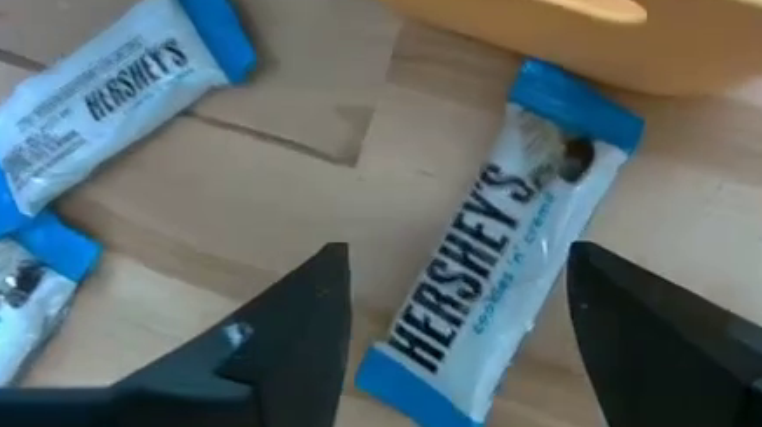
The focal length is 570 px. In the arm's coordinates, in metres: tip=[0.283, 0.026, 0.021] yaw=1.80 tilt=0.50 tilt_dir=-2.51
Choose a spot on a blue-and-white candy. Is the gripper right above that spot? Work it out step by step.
Blue-and-white candy: at (496, 276)
Where the gripper would land: (489, 265)
Error right in the image ≈ 0.001 m
Error up in the image ≈ -0.002 m
Image right, in the arm's axes = (cos(yaw), sin(yaw)) = (cos(1.80), sin(1.80)) = (-0.227, 0.974)
Image up, in the arm's axes = (-sin(yaw), cos(yaw)) = (-0.974, -0.227)
Move = error right × image right + error up × image up = 0.001 × (-0.227, 0.974) + (-0.002) × (-0.974, -0.227) = (0.002, 0.001) m
Goal = tip + move = (0.283, 0.026) + (0.002, 0.001) = (0.285, 0.027) m
Distance to move = √(0.002² + 0.001²) = 0.002 m
Lined up (within 0.02 m)? 0.002 < 0.02, so yes
